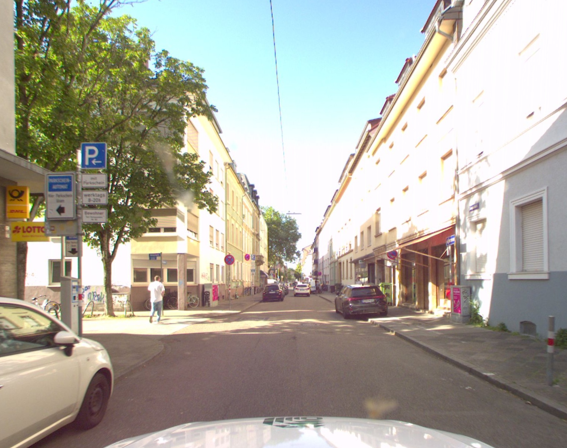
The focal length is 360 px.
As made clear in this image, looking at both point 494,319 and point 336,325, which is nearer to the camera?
point 494,319

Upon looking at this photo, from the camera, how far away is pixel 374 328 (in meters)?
11.7

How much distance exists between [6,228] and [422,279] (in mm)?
15440

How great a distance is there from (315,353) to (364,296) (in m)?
7.79

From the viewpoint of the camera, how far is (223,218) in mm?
31221

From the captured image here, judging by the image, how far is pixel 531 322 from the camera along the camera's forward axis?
870 cm

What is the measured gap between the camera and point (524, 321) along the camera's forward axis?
8.92m

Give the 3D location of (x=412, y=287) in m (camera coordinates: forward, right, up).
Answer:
(19.35, 6.99, -3.44)

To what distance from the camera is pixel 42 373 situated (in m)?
2.95

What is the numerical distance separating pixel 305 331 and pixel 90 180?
7213mm

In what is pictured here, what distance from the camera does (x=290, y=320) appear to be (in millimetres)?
13456

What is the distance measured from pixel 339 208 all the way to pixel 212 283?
27.1m

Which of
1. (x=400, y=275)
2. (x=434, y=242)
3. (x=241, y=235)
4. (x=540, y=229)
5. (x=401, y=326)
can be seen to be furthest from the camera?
(x=241, y=235)

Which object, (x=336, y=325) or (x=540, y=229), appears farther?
(x=336, y=325)

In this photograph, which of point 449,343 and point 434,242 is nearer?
point 449,343

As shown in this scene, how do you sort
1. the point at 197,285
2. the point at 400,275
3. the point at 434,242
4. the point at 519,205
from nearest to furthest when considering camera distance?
the point at 519,205 < the point at 434,242 < the point at 400,275 < the point at 197,285

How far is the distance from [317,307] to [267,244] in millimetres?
58274

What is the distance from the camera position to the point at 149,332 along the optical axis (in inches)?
434

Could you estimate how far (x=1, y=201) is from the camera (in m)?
7.56

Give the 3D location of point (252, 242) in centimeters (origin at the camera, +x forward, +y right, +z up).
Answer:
(5110, -426, -277)

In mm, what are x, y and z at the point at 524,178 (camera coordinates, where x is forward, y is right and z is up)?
(9371, 6083, 1092)

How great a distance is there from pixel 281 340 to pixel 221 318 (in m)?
7.03

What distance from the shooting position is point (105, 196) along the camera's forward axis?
608 centimetres
